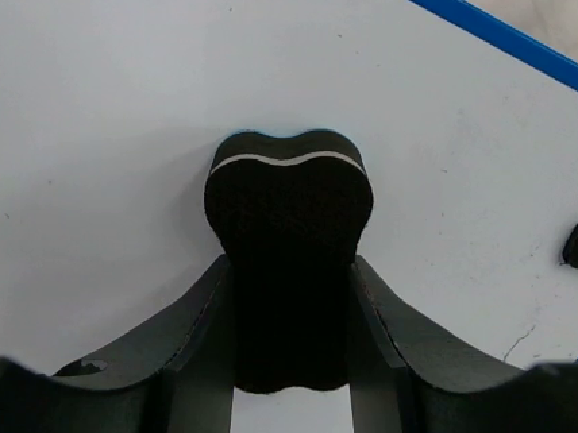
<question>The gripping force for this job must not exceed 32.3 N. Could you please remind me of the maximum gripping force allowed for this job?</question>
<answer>32.3 N</answer>
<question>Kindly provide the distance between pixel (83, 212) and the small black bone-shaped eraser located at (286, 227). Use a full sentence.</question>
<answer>The distance from pixel (83, 212) to the small black bone-shaped eraser located at (286, 227) is 57 mm.</answer>
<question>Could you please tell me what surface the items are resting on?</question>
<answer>They are on a white board with a blue edge.</answer>
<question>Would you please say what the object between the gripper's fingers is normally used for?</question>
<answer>Wiping off marker writing</answer>
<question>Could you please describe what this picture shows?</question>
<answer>A dark gripper has its fingers on either side of a black bone-shaped eraser on a white board with a blue edge, with parts of other dark objects near the borders of the view.</answer>
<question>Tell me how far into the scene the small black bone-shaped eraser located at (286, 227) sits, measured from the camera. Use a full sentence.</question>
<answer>The small black bone-shaped eraser located at (286, 227) lies at roughly 124 mm from the camera.</answer>
